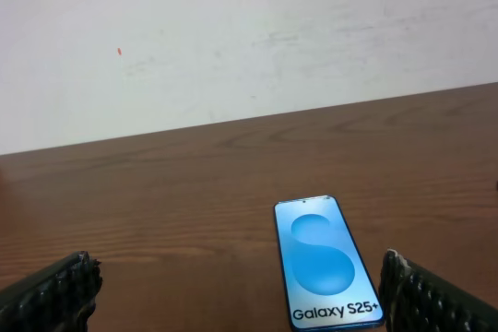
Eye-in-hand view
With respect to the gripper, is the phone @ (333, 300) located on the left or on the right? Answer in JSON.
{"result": "right"}
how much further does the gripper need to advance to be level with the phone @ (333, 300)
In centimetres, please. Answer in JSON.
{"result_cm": 10.2}
